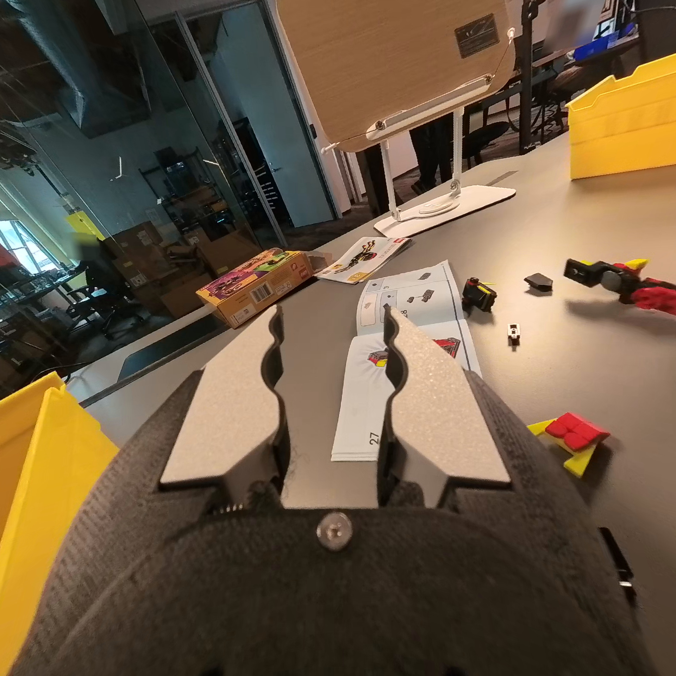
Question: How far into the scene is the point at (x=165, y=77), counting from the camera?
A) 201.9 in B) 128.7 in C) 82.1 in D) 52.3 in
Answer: B) 128.7 in

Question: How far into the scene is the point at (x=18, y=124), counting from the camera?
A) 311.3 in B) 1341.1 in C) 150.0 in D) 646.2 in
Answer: C) 150.0 in

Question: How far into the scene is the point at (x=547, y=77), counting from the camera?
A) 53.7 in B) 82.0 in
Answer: B) 82.0 in

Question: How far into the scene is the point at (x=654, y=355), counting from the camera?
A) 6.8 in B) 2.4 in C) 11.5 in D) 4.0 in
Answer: A) 6.8 in

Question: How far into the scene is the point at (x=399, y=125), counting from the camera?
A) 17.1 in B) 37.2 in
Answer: A) 17.1 in

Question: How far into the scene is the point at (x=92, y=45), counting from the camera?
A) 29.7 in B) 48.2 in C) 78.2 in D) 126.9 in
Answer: D) 126.9 in

